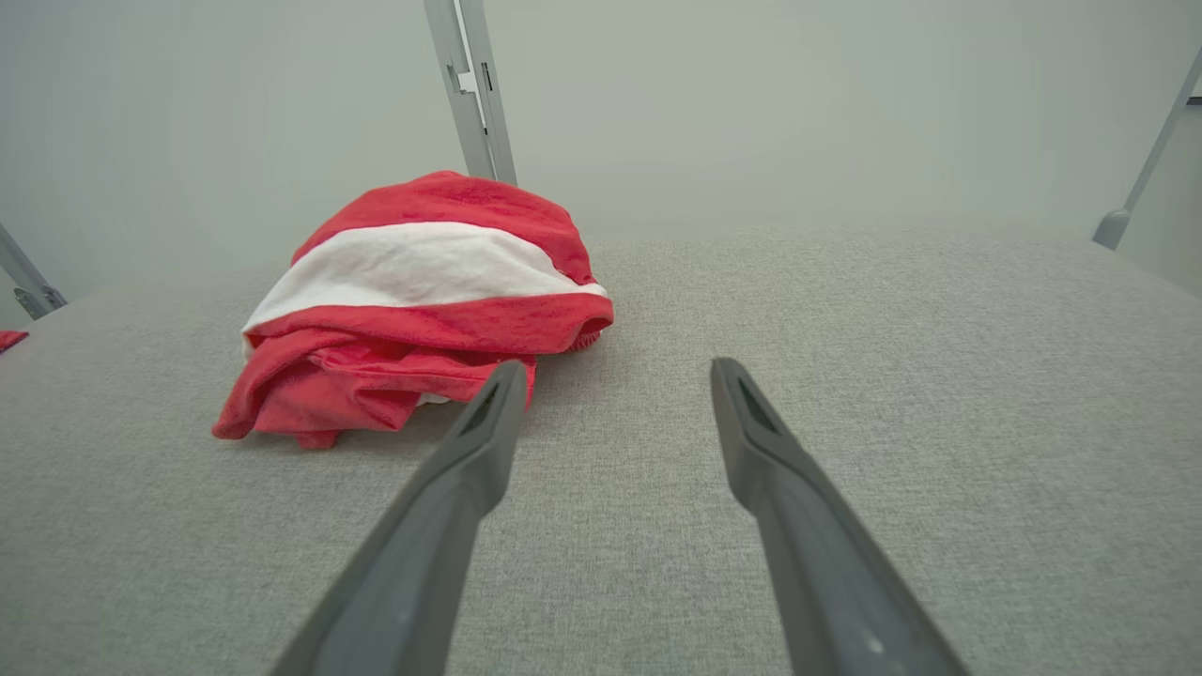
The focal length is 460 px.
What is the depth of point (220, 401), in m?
0.274
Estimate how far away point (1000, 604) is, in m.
0.154
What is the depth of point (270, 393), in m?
0.215
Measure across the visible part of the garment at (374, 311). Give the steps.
Actual span ~ 18.4 cm
Edge pixels: (243, 345), (587, 257)
Apparent span = sqrt((587 - 243)**2 + (345 - 257)**2) = 355 px
